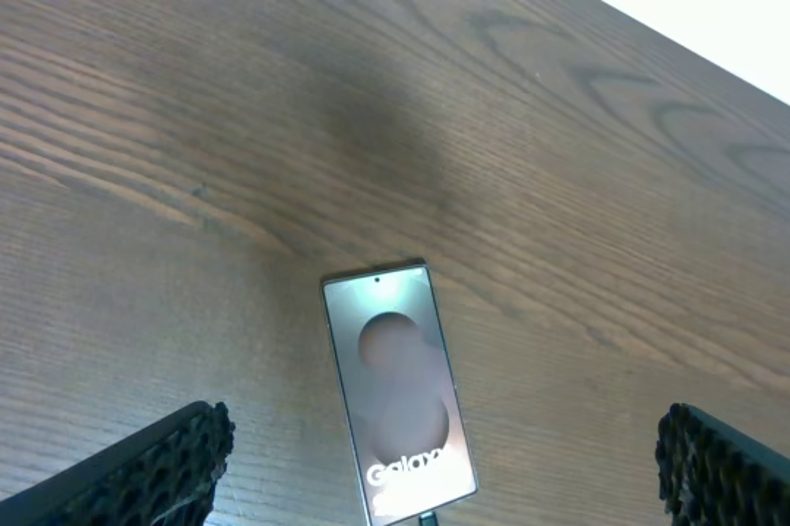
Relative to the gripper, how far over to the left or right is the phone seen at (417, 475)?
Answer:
Left: 1.8 centimetres.
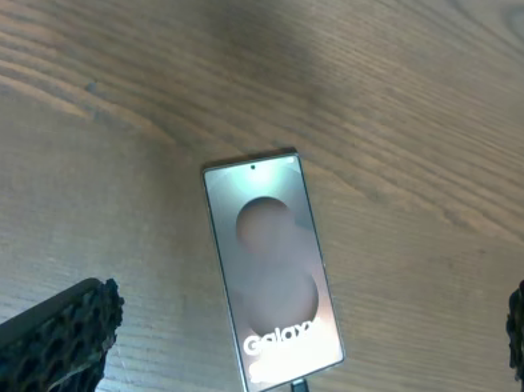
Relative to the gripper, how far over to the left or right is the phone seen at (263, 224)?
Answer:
Left: 3.9 centimetres.
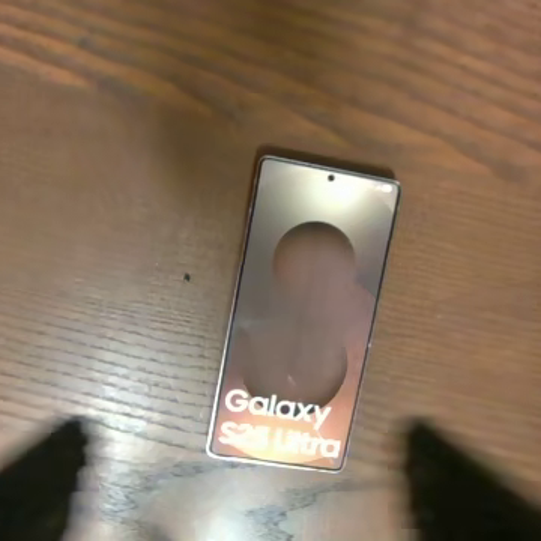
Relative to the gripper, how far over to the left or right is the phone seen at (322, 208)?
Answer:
Right: 3.9 centimetres.
